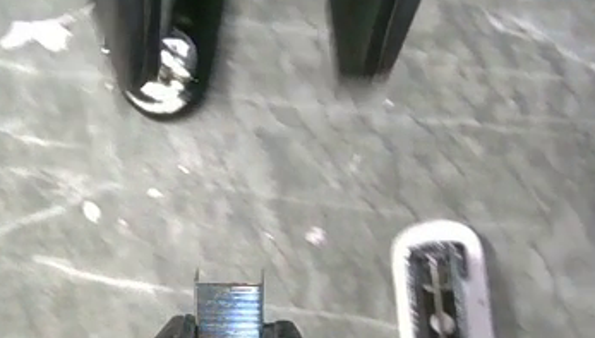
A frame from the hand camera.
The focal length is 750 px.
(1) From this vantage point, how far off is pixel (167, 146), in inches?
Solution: 11.7
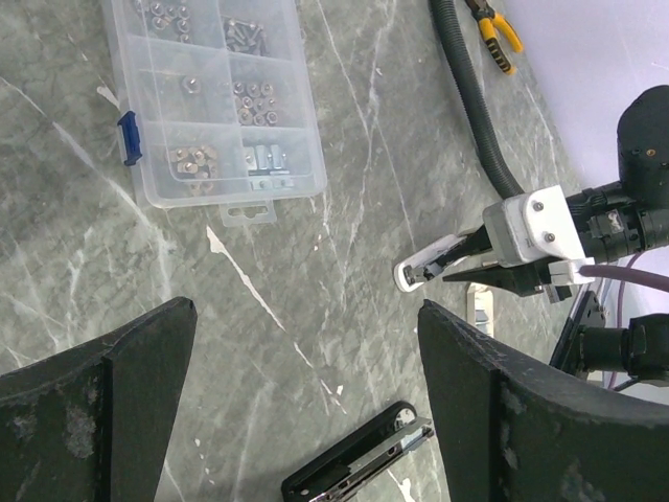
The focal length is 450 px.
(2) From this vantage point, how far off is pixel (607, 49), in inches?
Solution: 26.9
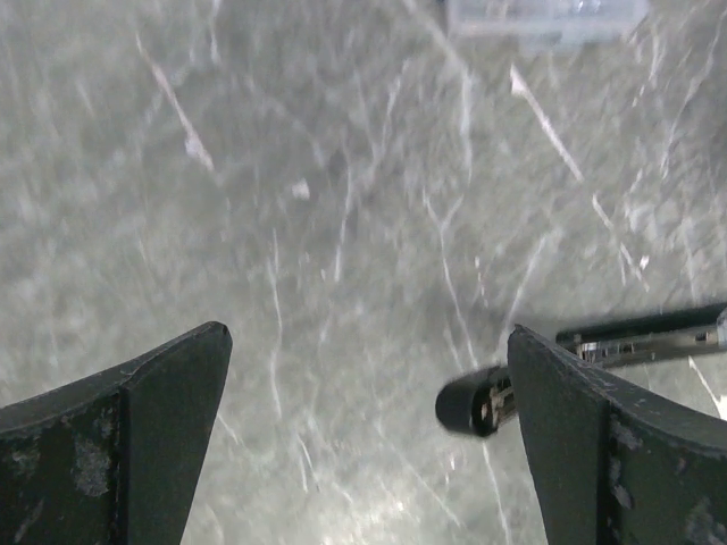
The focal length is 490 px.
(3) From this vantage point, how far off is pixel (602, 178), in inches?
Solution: 14.2
